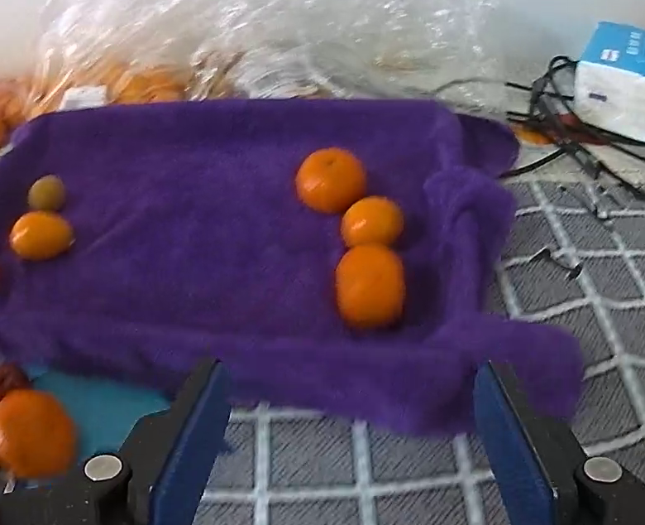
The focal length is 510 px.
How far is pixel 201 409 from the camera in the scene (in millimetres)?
94

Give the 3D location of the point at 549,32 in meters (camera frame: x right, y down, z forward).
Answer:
(0.233, -0.237, 0.452)

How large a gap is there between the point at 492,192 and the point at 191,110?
0.23 metres

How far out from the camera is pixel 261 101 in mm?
348

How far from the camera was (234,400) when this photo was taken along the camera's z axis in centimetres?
22.5

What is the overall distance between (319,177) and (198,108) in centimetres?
12.7

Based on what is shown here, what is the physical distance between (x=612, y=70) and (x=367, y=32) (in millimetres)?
204

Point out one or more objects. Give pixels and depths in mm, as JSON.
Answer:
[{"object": "purple towel", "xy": [211, 246], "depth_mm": 292}]

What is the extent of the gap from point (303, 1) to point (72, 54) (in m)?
0.22

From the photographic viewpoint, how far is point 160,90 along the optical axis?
0.40m

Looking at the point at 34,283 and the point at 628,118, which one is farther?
the point at 628,118

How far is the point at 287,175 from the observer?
1.098 feet

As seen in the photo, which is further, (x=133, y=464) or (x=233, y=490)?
(x=233, y=490)

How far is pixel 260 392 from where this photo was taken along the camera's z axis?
21.7cm

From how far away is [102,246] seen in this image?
0.30m

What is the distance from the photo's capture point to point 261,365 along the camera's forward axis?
0.680ft

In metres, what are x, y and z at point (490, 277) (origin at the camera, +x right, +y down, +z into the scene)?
(0.083, 0.008, 0.244)

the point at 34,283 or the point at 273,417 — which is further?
the point at 34,283
